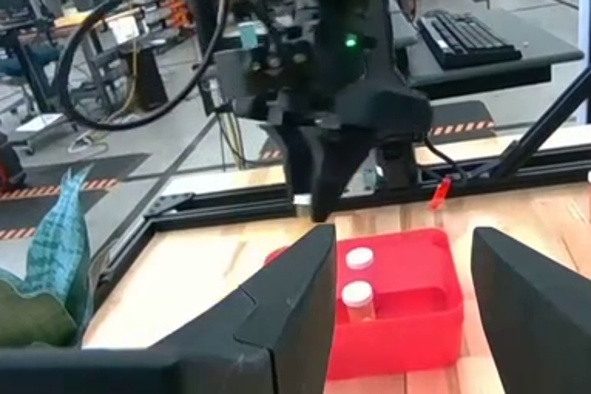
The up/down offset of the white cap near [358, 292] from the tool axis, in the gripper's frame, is 20.0 centimetres down.
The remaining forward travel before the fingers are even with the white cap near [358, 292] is 27.0 centimetres.
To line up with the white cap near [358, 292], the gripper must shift left.
